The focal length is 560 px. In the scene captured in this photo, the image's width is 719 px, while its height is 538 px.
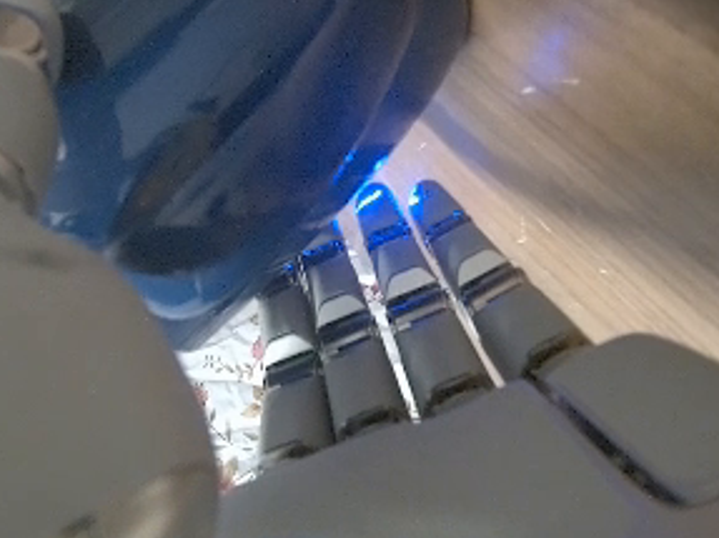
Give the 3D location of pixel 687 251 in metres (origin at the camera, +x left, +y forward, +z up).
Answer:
(-0.075, 0.129, 0.003)

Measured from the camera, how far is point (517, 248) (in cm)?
22.1

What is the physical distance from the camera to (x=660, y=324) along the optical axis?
0.527 ft

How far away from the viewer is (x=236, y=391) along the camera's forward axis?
691 mm

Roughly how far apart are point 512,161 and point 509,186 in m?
0.014

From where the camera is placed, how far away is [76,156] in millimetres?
97

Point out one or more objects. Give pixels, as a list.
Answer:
- mug [246, 58]

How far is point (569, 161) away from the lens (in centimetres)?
14.9

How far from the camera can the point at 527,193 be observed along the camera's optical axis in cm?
18.2

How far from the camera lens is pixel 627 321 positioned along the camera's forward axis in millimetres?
178

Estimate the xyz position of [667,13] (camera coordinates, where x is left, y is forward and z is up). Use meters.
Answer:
(-0.052, 0.096, 0.039)

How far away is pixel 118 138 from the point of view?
97mm
